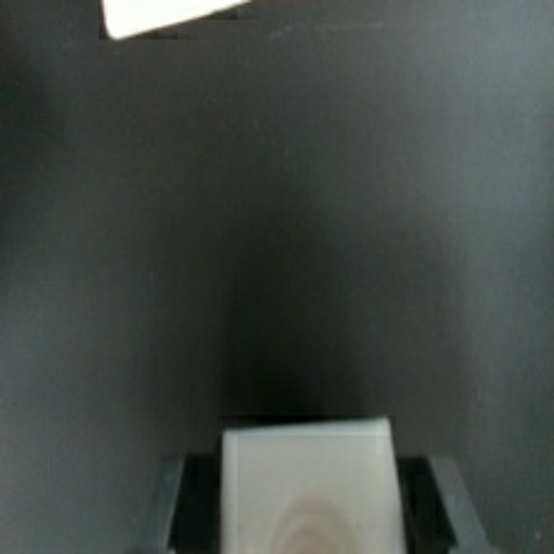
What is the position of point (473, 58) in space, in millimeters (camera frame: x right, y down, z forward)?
(43, -27, 88)

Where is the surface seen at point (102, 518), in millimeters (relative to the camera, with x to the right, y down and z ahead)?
(-44, 34, 97)

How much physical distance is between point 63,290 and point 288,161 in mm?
55

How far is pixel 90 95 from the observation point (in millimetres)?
88

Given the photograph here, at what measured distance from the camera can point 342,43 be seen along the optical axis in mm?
88

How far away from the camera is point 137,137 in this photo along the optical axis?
0.292 feet

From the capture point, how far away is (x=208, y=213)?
91mm

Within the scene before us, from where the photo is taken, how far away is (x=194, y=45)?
88 mm

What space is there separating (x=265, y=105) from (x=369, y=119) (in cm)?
2.4

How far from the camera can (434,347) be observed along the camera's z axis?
0.094m

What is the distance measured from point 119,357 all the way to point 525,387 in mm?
98

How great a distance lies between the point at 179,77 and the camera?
0.088 m

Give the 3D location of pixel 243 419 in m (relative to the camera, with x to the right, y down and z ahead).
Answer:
(-0.009, 0.020, 0.095)

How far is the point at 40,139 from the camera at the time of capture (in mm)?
89

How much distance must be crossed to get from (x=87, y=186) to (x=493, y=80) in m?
0.093

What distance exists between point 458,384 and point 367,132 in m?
0.041

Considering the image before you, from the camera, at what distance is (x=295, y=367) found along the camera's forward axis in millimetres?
94
